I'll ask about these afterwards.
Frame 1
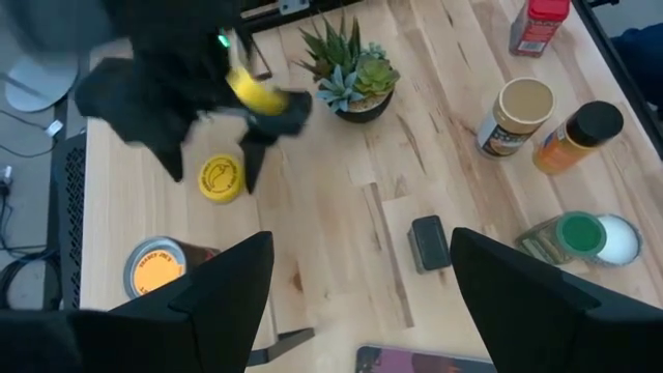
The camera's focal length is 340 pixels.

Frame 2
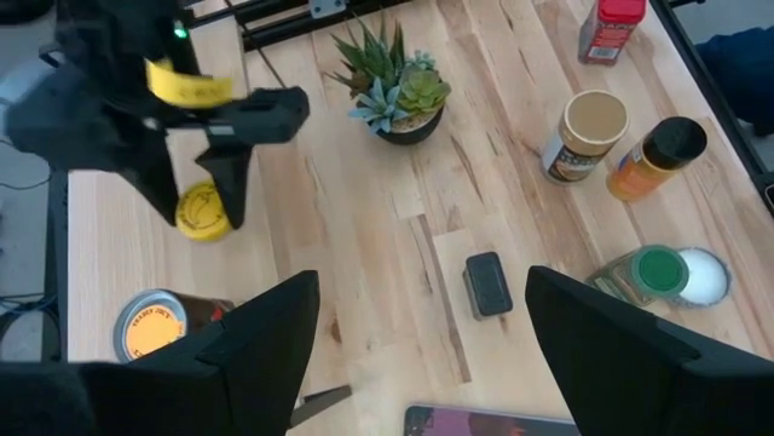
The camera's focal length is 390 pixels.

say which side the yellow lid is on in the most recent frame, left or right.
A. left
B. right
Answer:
A
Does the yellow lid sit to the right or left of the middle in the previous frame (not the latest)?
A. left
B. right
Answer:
A
